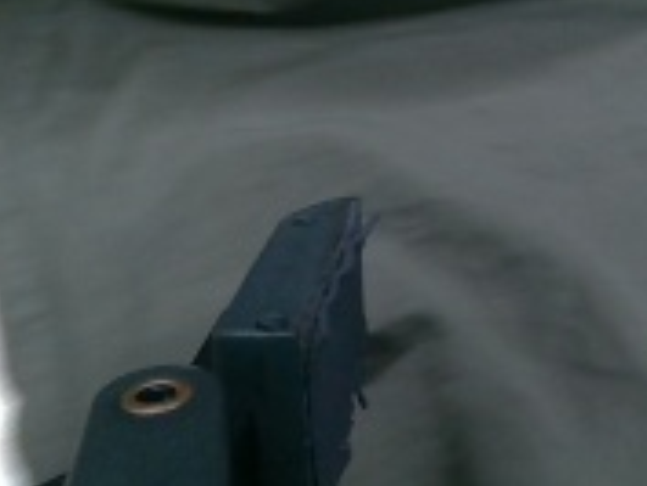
Estimate depth: the spot at pixel (20, 158). The spot at pixel (20, 158) lies at roughly 17.6 centimetres from the camera.
What's the distance to the spot at pixel (301, 436) from the camera position? The range from the camera to the spot at pixel (301, 436) is 7.6 centimetres.
Range to the spot at pixel (451, 42)? Relative to the camera, the spot at pixel (451, 42) sits at a depth of 19.0 centimetres.
the depth at the spot at pixel (407, 158)? From where the picture was taken, the spot at pixel (407, 158) is about 16.9 centimetres away.
